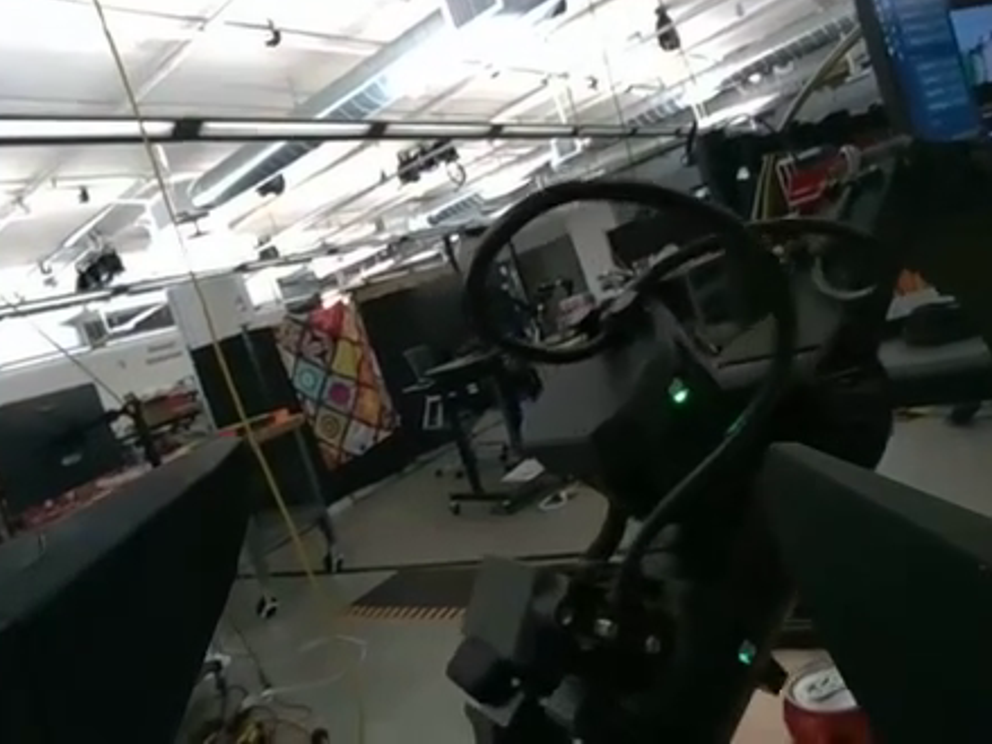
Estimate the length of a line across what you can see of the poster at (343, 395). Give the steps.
Physical size ≈ 116.2 cm
Opposite edges: (312, 313), (364, 450)
Size in the image = √((364 - 312)² + (450 - 313)²) = 147 px
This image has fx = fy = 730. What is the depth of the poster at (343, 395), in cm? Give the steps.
Depth = focal length × physical size / size in the image = 730 × 116.2 / 147 = 577.0 cm
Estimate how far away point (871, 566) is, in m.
0.08
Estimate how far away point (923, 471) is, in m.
2.94
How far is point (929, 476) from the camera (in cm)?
289.1
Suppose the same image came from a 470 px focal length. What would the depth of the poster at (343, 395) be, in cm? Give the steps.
Depth = focal length × physical size / size in the image = 470 × 116.2 / 147 = 371.5 cm
